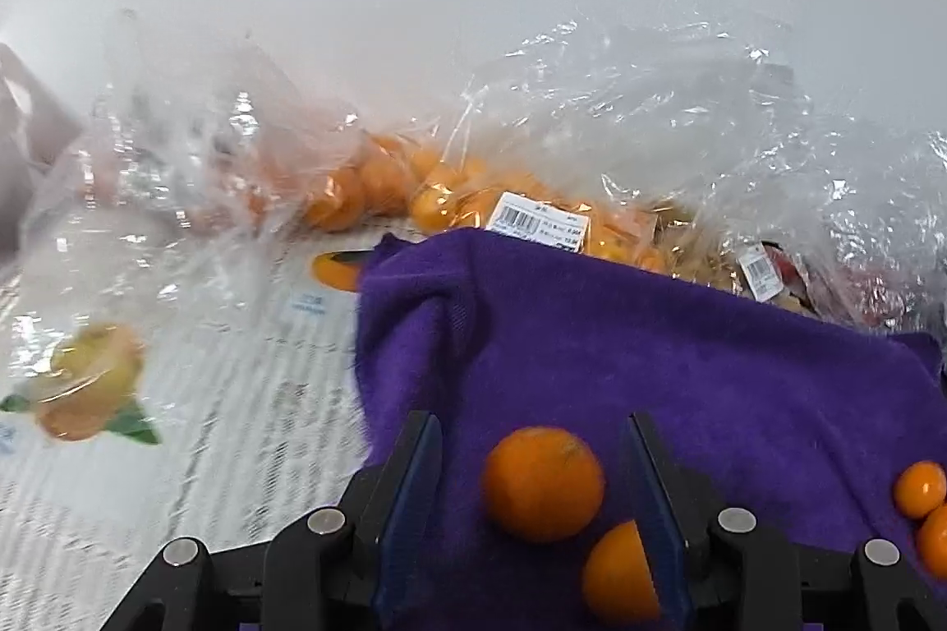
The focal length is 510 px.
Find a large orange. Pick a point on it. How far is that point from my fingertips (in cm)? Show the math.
Where the fingertips would meet: pixel (530, 427), depth ~ 13.1 cm
Large orange: pixel (540, 484), depth ~ 15.1 cm
Forward = object depth - fingertip depth = 15.1 - 13.1 = 2.0 cm
Right of the fingertips ~ 0.3 cm
Down from the fingertips ~ 2.4 cm
Straight-line distance = sqrt(forward**2 + right**2 + down**2) = sqrt(2.0**2 + 0.3**2 + 2.4**2) = 3.1 cm
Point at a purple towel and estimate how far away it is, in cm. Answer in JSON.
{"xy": [490, 332], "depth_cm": 24.3}
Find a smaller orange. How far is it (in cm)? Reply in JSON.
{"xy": [919, 491], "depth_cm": 19.3}
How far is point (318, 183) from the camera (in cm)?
26.0
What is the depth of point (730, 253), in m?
0.317
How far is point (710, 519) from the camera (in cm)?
7.8
